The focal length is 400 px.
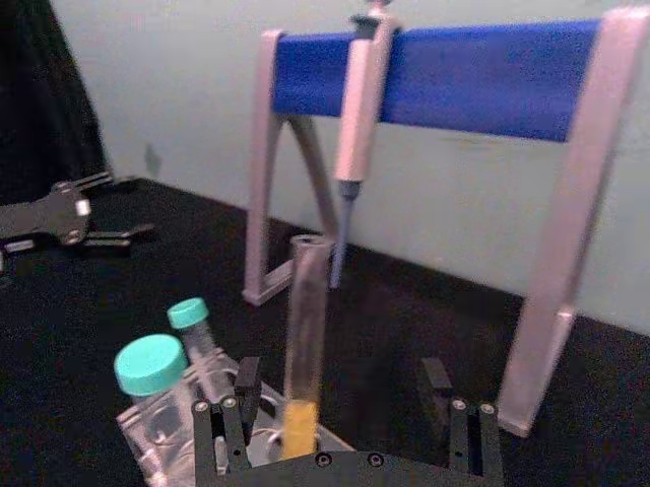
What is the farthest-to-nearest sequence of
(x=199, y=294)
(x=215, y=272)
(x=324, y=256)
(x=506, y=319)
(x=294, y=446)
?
(x=215, y=272) > (x=199, y=294) > (x=506, y=319) > (x=294, y=446) > (x=324, y=256)

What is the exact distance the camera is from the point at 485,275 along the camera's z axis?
45.6cm

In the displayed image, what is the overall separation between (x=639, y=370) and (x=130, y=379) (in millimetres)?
390

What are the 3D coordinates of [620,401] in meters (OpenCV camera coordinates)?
(0.233, 0.124, 0.311)

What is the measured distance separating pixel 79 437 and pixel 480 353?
1.127 ft

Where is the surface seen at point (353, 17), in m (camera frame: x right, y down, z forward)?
(0.022, -0.156, 0.273)

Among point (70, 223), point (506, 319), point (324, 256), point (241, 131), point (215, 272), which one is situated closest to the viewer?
point (324, 256)

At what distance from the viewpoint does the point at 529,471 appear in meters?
0.27

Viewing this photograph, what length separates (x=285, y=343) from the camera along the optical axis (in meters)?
0.39

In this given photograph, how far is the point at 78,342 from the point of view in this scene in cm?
41.0

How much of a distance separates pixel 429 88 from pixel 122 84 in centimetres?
69.8

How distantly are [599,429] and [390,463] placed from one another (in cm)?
27.9

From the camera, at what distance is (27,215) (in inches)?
14.13

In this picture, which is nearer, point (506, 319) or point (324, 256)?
point (324, 256)

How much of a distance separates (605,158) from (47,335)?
0.52m

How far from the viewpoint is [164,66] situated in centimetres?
66.3

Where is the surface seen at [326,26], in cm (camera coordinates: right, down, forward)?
(0.5, -24.6, 45.0)

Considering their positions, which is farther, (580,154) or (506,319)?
(506,319)

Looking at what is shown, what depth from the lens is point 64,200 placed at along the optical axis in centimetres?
37.9

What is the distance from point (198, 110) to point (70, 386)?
1.515ft

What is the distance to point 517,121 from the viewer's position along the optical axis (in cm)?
25.4

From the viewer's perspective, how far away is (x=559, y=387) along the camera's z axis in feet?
1.07
